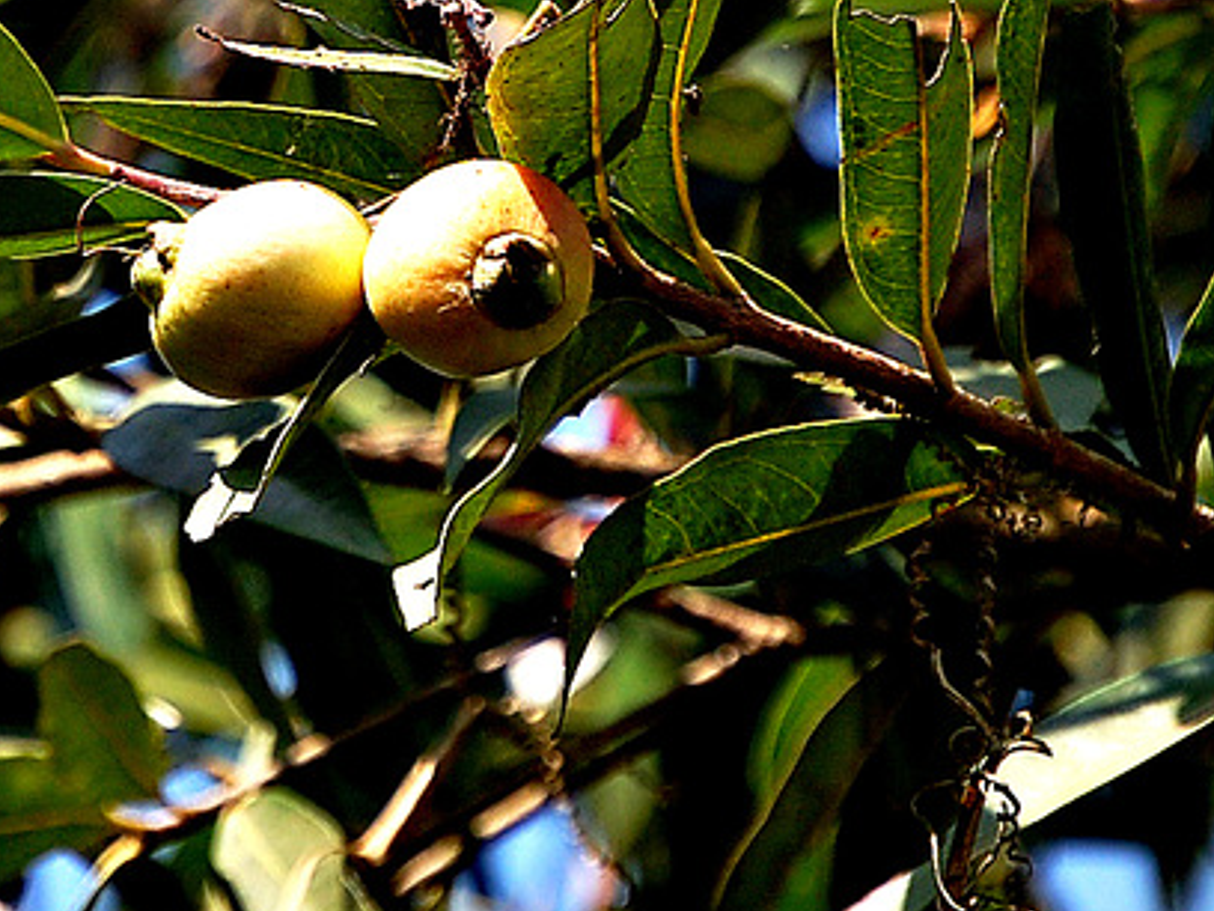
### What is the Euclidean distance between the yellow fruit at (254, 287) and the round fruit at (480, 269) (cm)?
3.9

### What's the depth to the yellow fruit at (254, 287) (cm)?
57.7

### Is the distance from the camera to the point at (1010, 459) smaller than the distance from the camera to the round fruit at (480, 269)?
no

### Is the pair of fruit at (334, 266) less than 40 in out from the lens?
yes

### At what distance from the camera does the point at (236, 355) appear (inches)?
22.9

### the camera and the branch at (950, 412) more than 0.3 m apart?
yes

